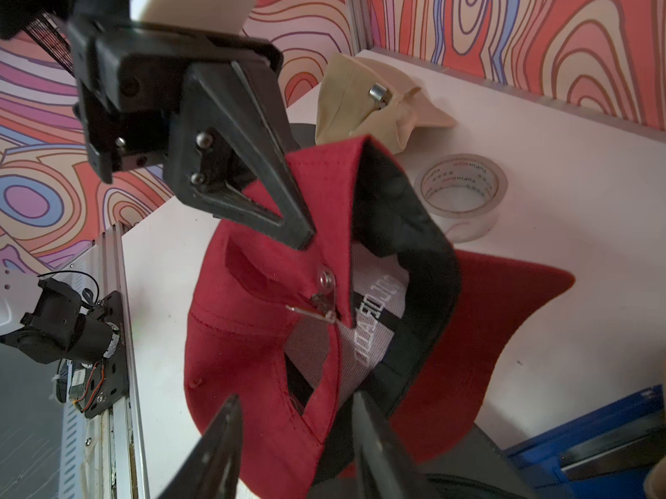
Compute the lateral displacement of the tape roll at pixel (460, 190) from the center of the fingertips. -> Right by 219 millimeters.
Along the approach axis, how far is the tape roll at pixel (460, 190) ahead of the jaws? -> 321 millimeters.
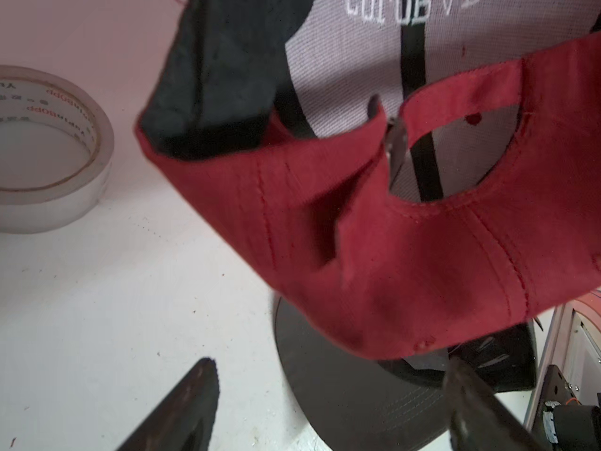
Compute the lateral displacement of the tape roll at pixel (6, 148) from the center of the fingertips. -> Left by 233 millimeters.
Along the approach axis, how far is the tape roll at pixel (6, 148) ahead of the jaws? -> 158 millimeters.
